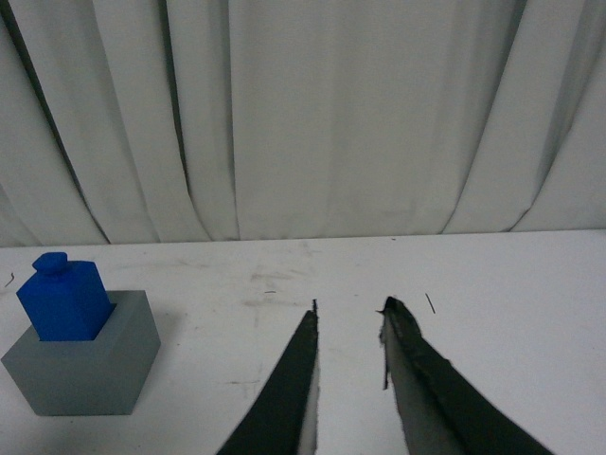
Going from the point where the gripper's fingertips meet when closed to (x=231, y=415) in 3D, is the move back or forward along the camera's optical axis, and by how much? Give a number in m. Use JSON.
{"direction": "forward", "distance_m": 0.252}

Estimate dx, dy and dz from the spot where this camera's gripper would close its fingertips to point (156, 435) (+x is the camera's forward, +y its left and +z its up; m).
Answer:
(0.234, 0.139, -0.159)

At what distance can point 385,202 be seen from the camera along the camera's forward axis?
0.58 meters

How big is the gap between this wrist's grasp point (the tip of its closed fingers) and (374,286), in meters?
0.43

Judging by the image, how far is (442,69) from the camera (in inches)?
18.24

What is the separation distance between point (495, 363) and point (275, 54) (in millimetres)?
424

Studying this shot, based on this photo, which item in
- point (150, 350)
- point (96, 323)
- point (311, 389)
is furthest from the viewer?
point (150, 350)

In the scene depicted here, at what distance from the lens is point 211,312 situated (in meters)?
0.48

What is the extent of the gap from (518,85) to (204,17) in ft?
1.27

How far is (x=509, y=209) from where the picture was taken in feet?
1.96

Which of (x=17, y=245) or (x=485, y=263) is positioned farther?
(x=17, y=245)

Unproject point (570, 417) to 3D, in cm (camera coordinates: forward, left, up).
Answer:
(34.7, -24.8, -17.2)

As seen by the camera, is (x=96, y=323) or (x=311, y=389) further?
(x=96, y=323)

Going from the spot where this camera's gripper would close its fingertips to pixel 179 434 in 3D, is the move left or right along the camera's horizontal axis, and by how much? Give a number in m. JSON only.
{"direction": "left", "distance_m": 0.119}

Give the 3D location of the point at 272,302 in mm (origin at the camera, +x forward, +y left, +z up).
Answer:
(491, 41, -92)

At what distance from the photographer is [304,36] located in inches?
16.98

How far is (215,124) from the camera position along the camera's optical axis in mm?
484

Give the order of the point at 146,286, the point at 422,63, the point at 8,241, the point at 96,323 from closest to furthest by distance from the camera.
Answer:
the point at 96,323 < the point at 422,63 < the point at 146,286 < the point at 8,241

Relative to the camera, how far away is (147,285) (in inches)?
20.56

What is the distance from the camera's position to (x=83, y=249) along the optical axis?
23.73 inches

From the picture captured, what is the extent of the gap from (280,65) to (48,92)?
0.911 feet

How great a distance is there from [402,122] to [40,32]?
437mm

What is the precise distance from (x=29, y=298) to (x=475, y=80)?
1.768ft

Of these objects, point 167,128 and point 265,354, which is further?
point 167,128

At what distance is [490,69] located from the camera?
18.75 inches

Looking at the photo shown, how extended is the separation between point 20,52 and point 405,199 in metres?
0.53

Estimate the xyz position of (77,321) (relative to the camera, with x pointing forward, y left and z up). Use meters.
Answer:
(0.318, 0.193, -0.076)
